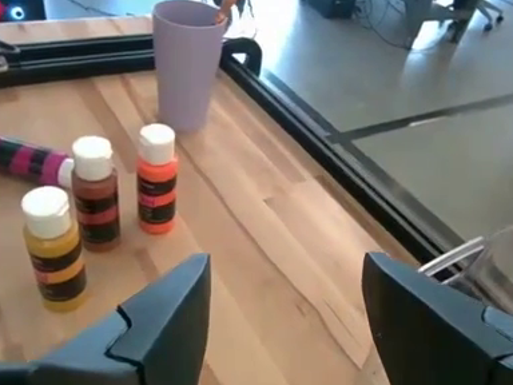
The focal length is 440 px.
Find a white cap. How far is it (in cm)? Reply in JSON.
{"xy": [46, 205], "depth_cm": 26.5}
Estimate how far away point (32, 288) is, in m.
0.332
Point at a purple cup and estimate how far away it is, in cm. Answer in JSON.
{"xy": [187, 35], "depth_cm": 43.5}
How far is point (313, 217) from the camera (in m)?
0.444
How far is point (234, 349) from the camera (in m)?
0.324
